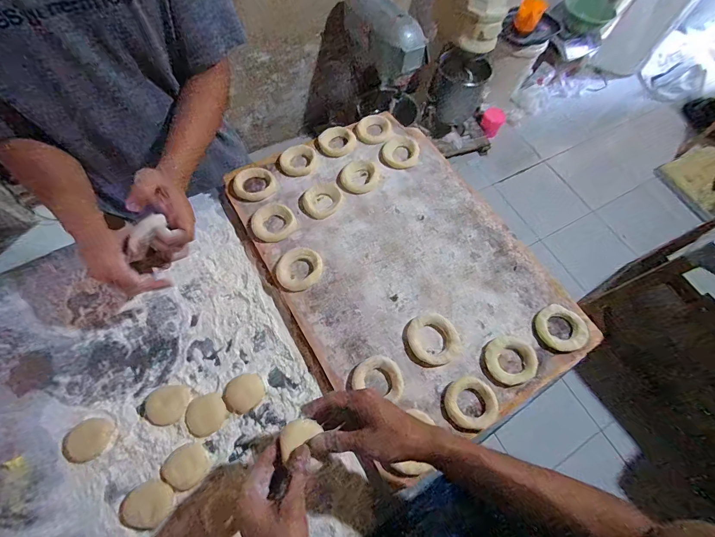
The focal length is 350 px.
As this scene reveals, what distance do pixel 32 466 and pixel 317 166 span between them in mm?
628

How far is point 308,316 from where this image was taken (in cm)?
55.8

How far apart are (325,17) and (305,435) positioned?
169.5 centimetres

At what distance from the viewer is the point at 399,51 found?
1.371 m

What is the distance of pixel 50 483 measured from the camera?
455 millimetres

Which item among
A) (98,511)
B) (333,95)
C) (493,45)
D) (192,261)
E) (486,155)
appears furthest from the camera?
(486,155)

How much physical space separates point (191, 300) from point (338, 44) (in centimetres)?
143.4

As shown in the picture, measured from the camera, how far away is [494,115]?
199.0cm

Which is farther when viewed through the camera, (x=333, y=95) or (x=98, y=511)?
(x=333, y=95)

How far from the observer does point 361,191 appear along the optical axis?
66.5 cm

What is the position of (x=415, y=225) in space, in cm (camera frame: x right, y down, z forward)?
(10.9, -8.0, 64.4)

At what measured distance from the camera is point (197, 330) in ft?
1.839

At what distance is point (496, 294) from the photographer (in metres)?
0.592

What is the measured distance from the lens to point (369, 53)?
58.10 inches

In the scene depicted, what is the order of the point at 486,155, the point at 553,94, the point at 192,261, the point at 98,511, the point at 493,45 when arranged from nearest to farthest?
the point at 98,511, the point at 192,261, the point at 493,45, the point at 486,155, the point at 553,94

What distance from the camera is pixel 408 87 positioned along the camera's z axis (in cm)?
157.9

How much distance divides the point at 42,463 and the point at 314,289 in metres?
0.431

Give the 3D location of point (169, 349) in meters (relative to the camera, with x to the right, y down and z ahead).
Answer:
(-0.297, 0.127, 0.546)

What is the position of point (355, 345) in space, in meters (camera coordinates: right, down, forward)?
(-0.002, 0.122, 0.543)

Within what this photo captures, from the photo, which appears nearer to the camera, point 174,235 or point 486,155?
point 174,235

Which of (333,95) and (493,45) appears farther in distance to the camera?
(333,95)

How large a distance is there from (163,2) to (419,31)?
3.515 ft

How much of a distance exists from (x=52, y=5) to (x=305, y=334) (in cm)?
54.6
